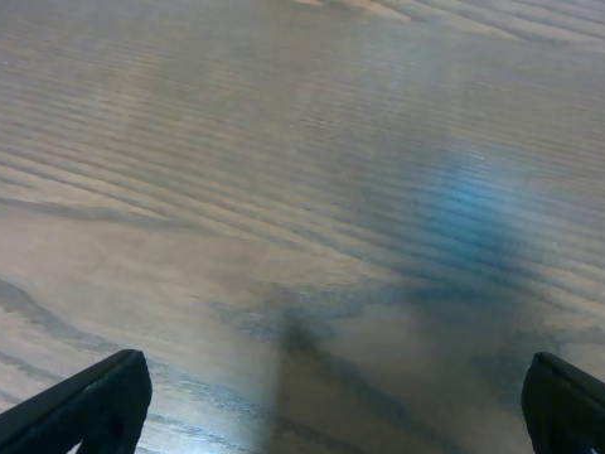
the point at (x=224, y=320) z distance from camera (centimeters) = 19.1
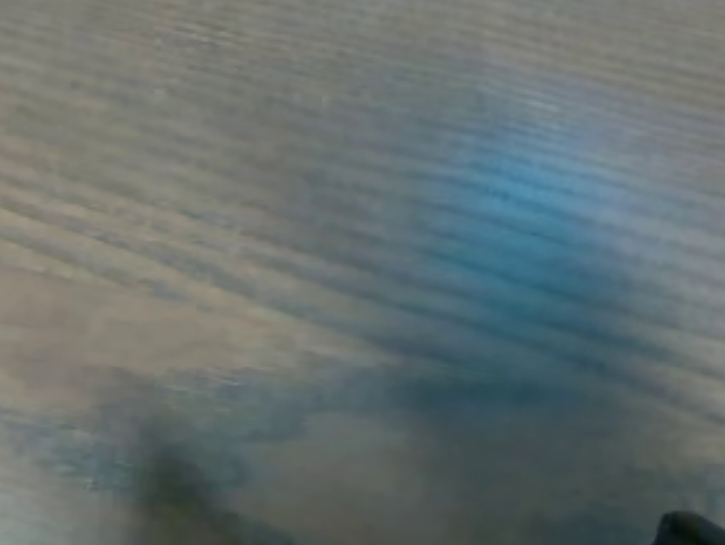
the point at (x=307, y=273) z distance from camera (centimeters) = 20.6
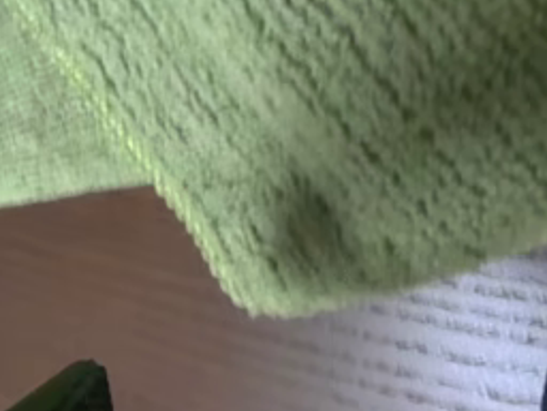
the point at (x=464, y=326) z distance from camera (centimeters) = 11.9
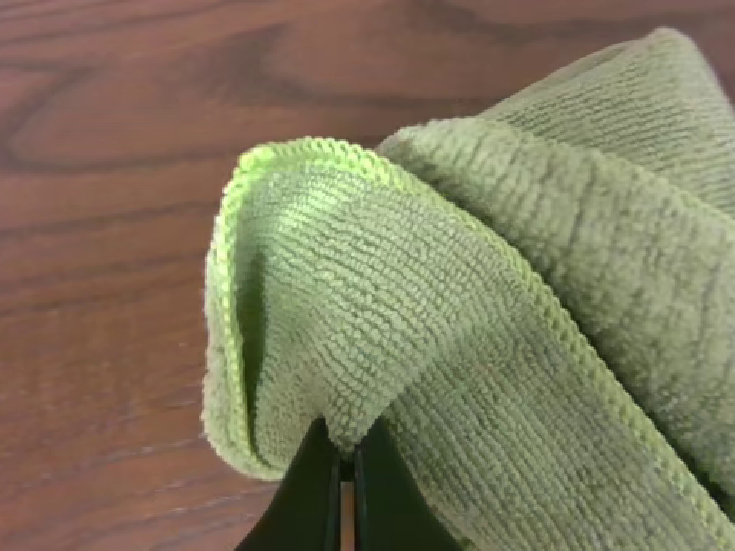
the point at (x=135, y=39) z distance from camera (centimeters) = 18.1
